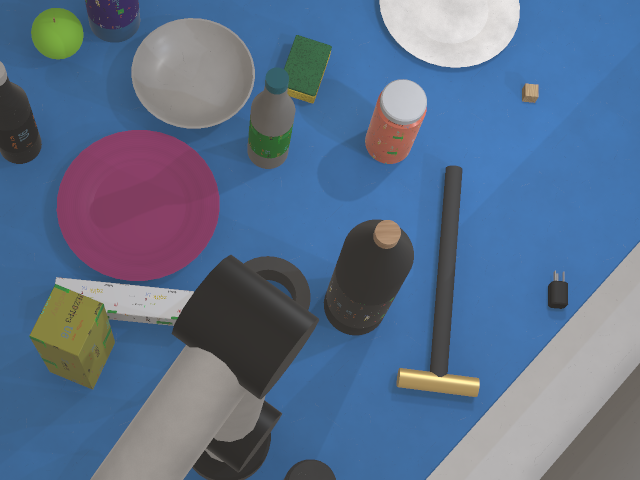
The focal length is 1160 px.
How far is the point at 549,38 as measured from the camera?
1.795 metres

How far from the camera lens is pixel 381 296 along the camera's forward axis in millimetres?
1430

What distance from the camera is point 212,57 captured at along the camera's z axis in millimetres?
1723

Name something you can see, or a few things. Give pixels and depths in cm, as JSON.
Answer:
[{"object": "hammer", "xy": [443, 304], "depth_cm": 161.1}, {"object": "box", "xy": [132, 300], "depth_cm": 156.0}]

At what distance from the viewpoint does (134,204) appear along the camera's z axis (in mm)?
1638

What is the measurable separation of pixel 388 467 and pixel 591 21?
772 mm

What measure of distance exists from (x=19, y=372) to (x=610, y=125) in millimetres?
936

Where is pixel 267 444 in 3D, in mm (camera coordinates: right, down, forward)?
(-69, 268, 1516)

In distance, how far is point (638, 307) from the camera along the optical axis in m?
2.341

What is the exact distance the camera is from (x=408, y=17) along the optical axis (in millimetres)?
1777

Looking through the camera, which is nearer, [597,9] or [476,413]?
[476,413]

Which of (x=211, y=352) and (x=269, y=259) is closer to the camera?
(x=211, y=352)

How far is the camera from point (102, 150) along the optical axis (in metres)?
1.650

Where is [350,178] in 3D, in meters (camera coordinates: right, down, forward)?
(0.044, -0.090, 1.687)

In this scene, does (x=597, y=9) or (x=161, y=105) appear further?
(x=597, y=9)

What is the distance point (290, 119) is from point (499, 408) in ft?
3.064

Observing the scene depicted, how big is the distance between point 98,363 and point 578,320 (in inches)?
44.92

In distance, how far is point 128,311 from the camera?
1.555 metres
